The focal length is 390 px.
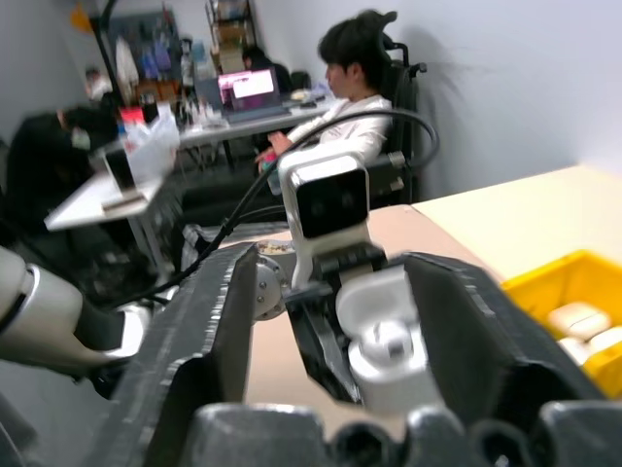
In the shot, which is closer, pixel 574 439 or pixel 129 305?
pixel 574 439

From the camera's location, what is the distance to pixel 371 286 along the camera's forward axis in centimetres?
17.7

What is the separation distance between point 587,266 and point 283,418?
452 mm

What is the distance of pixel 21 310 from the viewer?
255 mm

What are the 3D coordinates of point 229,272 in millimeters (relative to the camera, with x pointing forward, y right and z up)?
(73, -15, -7)

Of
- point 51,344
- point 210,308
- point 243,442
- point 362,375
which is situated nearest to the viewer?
point 243,442

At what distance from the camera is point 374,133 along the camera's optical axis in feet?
3.680

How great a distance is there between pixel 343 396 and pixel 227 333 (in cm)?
11.6

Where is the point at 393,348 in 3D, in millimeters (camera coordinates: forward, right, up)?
(145, 33, -44)

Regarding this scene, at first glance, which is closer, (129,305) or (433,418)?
(433,418)

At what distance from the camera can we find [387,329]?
0.509ft

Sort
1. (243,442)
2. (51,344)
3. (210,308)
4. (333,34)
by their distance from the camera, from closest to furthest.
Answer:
(243,442) < (210,308) < (51,344) < (333,34)

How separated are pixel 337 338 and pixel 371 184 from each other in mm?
96

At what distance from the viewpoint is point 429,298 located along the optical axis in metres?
0.088

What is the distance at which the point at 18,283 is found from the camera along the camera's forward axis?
25.8 centimetres

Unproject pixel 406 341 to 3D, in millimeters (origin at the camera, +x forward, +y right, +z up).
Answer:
(147, 38, -41)

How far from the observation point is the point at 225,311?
0.064 metres

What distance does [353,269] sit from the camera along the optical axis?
0.693 ft

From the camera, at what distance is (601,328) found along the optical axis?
0.385 meters

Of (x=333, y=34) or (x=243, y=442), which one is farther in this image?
(x=333, y=34)

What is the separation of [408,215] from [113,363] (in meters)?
0.531

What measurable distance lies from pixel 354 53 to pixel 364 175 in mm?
1073

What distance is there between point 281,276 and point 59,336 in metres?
0.169
